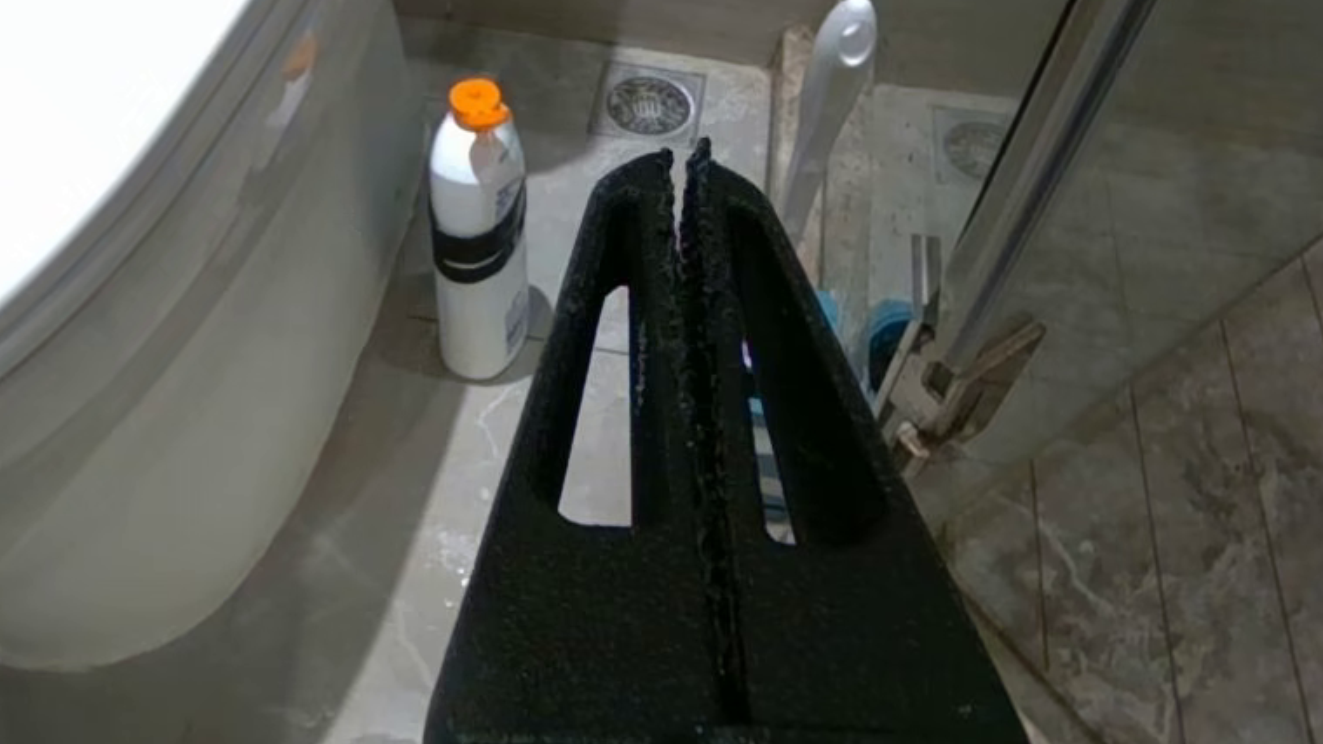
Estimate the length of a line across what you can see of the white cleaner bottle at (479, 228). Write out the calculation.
Physical size ≈ 5.7 cm
Opposite edges: (430, 230), (523, 227)
Size in pixels = √((523 - 430)² + (230 - 227)²) = 93 px
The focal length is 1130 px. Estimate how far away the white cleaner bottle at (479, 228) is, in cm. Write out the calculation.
Depth = focal length · physical size / size in pixels = 1130 · 5.7 / 93 = 69.3 cm
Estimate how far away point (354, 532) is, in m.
0.739
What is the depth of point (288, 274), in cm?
66.4
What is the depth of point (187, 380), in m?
0.573
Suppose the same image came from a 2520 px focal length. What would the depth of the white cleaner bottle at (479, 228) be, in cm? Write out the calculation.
Depth = focal length · physical size / size in pixels = 2520 · 5.7 / 93 = 154.5 cm
